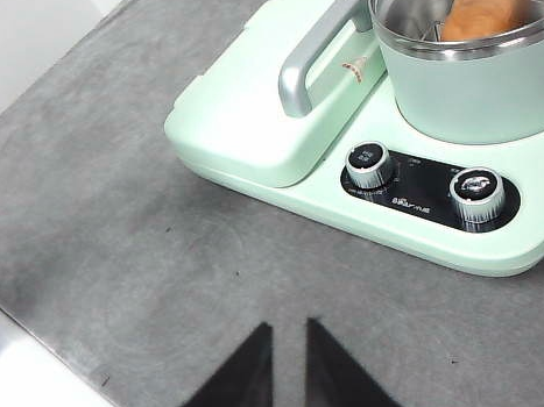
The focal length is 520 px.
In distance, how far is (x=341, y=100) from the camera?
0.44 metres

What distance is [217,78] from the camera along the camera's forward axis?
51.8 centimetres

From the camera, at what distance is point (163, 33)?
821 millimetres

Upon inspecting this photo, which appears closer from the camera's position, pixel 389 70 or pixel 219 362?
pixel 389 70

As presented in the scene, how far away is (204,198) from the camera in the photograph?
0.55m

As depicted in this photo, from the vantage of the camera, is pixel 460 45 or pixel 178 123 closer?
pixel 460 45

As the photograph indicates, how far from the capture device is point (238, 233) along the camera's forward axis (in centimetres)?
50.2

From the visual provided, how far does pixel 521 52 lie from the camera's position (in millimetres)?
321

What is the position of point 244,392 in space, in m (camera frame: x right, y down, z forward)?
(-0.005, 0.032, 0.087)

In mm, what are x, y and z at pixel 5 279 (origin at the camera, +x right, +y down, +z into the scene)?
(-298, 86, 597)

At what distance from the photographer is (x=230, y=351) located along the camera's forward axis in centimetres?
42.5

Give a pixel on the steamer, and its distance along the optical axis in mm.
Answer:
[497, 83], 339 mm

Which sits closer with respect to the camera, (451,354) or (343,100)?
(451,354)

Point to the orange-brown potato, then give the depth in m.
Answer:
(484, 4), 0.360 m

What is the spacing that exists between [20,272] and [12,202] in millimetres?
134

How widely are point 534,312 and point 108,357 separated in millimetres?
350

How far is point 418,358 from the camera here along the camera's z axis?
362mm

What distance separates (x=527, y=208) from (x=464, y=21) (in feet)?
0.45

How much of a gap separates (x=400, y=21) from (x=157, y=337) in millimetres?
330
